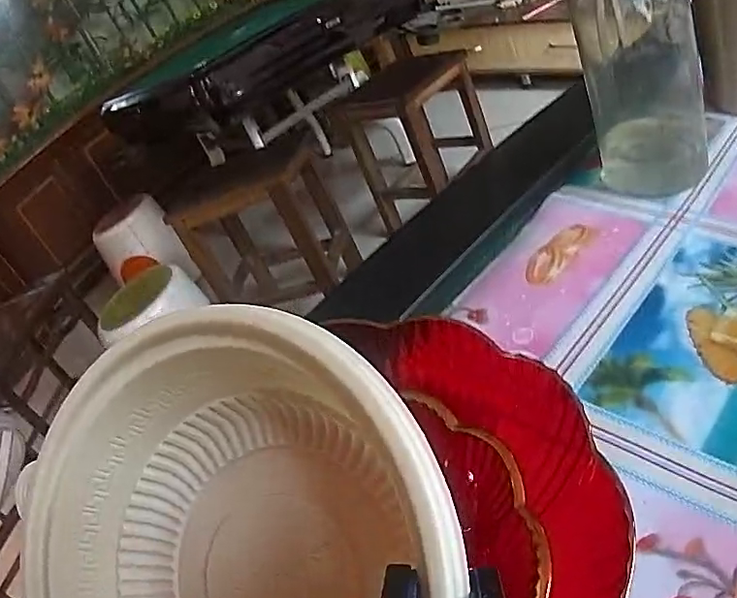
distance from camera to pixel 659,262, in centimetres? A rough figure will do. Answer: 27 cm
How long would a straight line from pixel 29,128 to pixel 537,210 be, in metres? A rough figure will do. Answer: 2.86 m
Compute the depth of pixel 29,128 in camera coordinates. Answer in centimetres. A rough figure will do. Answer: 247 cm
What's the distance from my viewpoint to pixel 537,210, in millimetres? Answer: 334 mm
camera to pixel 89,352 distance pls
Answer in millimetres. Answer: 2117 mm
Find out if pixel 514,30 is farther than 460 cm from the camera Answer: No
